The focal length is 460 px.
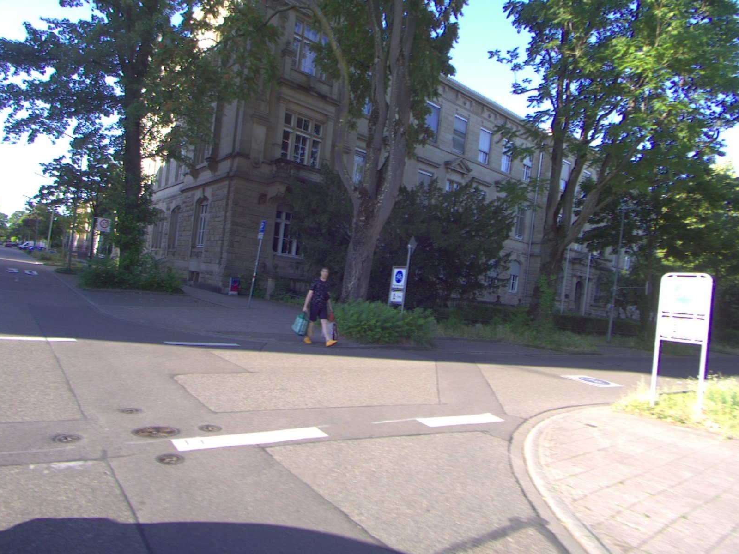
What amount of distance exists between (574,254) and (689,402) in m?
39.5

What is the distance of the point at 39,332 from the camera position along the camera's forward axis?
7.70m

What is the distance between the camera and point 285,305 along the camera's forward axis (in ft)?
66.2

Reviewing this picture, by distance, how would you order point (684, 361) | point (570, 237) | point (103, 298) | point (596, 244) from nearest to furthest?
point (103, 298) < point (570, 237) < point (684, 361) < point (596, 244)

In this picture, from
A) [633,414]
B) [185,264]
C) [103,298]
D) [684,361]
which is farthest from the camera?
[185,264]

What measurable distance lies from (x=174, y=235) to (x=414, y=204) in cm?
1963

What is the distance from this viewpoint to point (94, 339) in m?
7.73

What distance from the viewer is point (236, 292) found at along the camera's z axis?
23.0 metres

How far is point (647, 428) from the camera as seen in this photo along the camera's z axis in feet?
23.1

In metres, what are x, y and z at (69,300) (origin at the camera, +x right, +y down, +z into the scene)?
(-9.50, 0.71, 13.88)

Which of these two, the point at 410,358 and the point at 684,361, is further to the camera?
the point at 684,361

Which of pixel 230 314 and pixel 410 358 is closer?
pixel 410 358

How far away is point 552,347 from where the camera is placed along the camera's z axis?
60.6 ft

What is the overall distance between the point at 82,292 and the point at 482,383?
16.0 metres

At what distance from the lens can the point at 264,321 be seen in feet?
46.1

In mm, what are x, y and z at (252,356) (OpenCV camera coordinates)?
(-2185, 1428, 8366)

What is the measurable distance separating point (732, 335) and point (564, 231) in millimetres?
37650

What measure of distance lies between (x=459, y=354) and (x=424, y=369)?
4.30m

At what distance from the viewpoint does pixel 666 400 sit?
28.1ft

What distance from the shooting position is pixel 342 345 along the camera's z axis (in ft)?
38.6

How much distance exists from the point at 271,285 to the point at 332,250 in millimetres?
4083

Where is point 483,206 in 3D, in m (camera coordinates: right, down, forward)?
(4.41, -2.63, 18.15)

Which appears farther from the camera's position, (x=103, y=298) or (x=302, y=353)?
(x=103, y=298)
